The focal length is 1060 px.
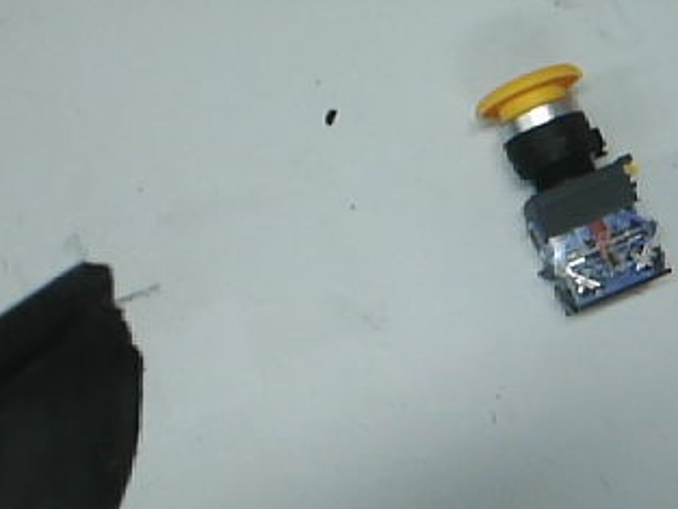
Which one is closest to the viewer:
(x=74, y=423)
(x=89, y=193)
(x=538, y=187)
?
(x=74, y=423)

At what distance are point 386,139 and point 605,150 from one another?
0.075m

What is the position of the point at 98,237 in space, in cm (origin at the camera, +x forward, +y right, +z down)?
(36.1, -7.8, -0.6)

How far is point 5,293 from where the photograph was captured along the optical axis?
0.359 meters

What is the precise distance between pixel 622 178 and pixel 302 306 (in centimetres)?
11.0

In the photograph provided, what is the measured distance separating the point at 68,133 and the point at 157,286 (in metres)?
0.062

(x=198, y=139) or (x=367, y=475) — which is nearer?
(x=367, y=475)

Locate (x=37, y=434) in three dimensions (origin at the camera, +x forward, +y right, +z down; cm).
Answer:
(9.6, -2.5, 1.5)

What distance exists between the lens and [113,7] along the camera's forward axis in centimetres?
37.8

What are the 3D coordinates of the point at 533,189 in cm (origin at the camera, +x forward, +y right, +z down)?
(35.5, 6.5, -2.1)

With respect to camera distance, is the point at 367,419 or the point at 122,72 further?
the point at 122,72

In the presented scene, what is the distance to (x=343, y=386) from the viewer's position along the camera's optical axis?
0.345m

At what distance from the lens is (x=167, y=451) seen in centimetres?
34.5

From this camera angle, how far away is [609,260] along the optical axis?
320 millimetres

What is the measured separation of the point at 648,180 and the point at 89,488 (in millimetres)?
281

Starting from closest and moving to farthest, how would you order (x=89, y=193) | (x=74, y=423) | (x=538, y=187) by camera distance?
(x=74, y=423) → (x=538, y=187) → (x=89, y=193)

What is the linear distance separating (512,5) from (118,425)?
0.290 m

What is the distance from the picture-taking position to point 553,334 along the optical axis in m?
0.344

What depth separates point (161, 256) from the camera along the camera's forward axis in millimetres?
358

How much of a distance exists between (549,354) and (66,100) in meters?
0.183

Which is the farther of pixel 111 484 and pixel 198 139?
pixel 198 139

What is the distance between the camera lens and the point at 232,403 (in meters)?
0.347

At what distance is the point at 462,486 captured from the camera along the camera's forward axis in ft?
1.105
